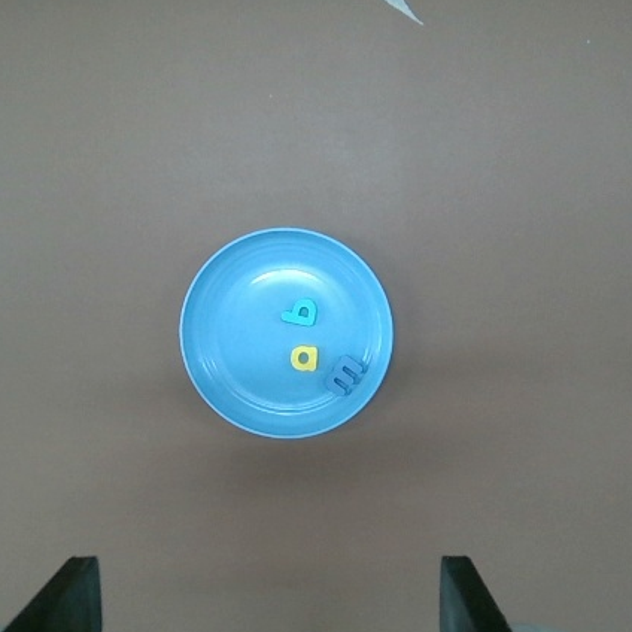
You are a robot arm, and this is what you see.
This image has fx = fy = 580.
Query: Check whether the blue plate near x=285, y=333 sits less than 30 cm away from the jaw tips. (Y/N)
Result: N
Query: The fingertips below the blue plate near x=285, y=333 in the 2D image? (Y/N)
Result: Y
